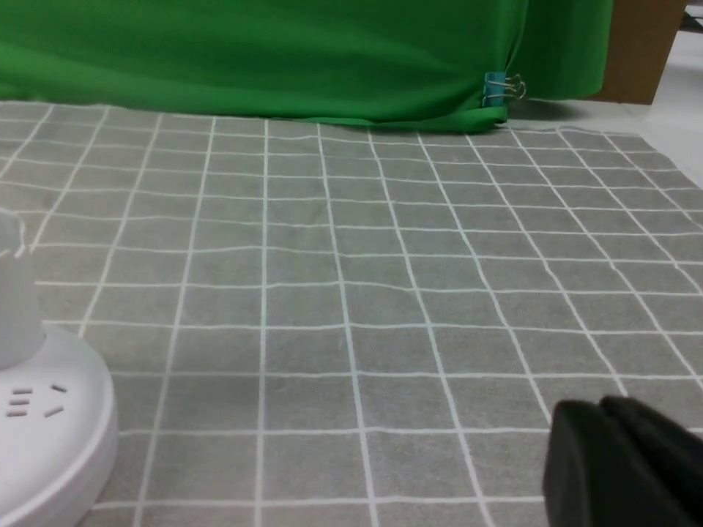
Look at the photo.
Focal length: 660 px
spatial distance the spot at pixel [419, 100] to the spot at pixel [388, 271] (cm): 26.6
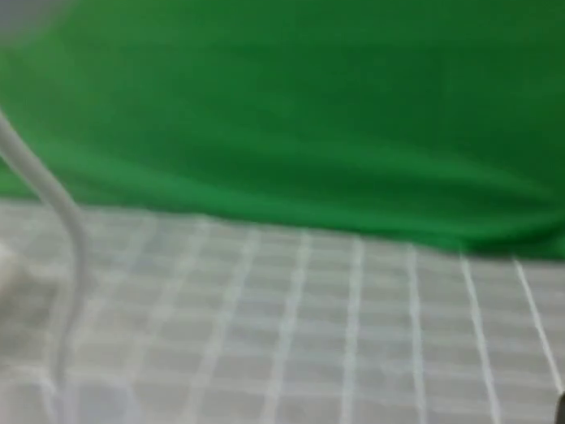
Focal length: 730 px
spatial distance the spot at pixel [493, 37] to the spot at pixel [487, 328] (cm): 23.5
